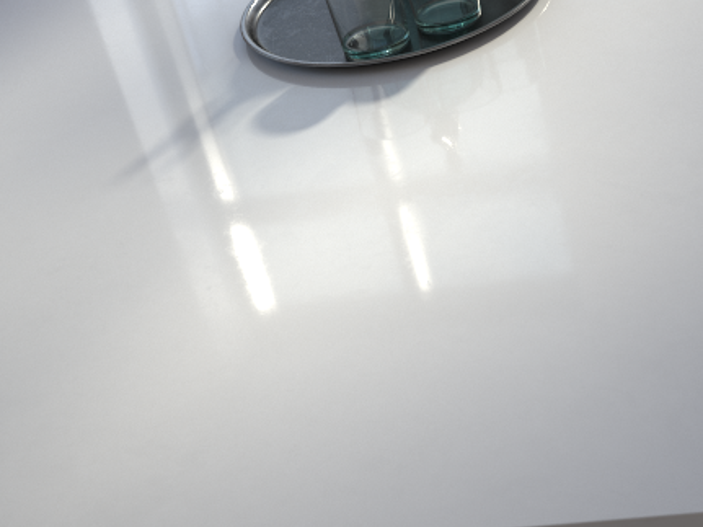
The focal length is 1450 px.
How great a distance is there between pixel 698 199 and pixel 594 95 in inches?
8.1

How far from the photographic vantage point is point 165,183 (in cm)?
129

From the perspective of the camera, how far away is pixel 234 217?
1.22 metres

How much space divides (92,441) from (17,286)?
0.24 meters

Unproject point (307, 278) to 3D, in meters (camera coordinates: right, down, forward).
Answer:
(-0.03, 0.01, 1.11)

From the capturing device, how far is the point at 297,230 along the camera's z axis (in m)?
1.17

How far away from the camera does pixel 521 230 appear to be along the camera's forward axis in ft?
3.60

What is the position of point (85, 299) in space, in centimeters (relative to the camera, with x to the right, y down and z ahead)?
(-21, 3, 117)

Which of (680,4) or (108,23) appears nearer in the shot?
(680,4)

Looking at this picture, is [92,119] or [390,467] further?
[92,119]

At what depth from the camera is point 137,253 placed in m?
1.21

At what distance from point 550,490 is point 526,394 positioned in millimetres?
93

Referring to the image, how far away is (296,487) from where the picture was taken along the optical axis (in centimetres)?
92

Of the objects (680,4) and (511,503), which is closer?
(511,503)

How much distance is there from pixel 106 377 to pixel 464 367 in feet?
0.88

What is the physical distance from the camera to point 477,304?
1032mm

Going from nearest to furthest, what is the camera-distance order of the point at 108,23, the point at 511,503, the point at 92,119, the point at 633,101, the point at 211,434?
the point at 511,503, the point at 211,434, the point at 633,101, the point at 92,119, the point at 108,23

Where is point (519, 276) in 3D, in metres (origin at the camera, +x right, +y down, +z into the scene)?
(0.12, 0.01, 1.05)

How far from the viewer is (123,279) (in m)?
1.18

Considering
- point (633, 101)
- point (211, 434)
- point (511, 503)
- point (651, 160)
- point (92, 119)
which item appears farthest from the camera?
point (92, 119)

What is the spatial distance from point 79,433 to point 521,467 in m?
0.32

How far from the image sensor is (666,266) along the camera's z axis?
1013 millimetres

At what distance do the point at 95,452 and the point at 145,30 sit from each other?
71 centimetres
